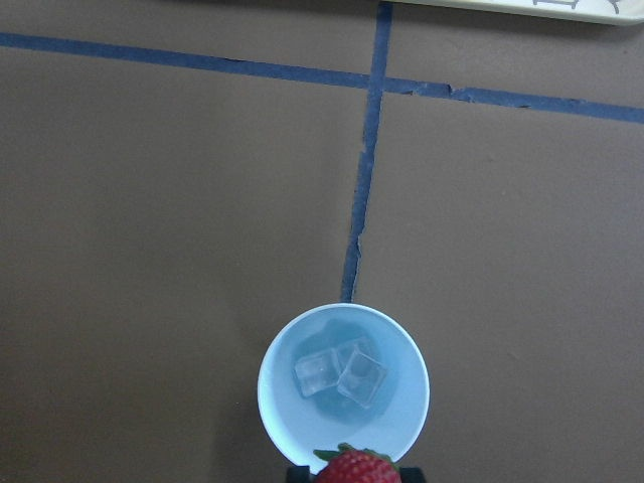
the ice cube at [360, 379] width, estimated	22 mm.
